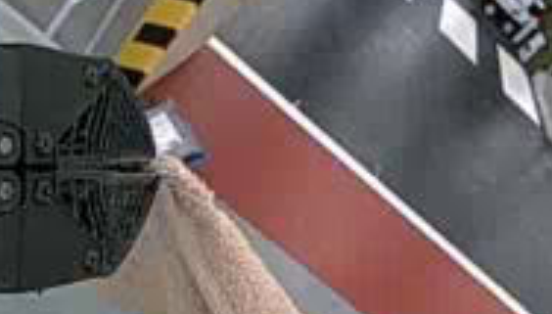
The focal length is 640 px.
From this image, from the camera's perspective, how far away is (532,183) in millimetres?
4769

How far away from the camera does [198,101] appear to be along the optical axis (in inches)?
101.32

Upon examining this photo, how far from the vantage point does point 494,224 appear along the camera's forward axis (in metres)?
3.693

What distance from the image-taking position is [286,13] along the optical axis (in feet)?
12.723

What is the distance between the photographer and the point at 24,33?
2055 millimetres

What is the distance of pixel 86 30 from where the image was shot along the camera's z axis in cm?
204.9

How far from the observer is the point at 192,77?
2672 mm

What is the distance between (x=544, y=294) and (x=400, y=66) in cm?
197.5

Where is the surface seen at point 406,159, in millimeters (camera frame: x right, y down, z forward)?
(740, 18, 3519)

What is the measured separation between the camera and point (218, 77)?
2812 mm

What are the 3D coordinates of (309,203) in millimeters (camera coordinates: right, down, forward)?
(143, 190, 2564)

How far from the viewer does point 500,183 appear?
4.285 meters

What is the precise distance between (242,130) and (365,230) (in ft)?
2.202

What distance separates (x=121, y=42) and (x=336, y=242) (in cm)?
108.1

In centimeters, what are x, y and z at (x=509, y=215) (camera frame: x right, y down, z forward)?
(152.1, 38.4, 397.3)
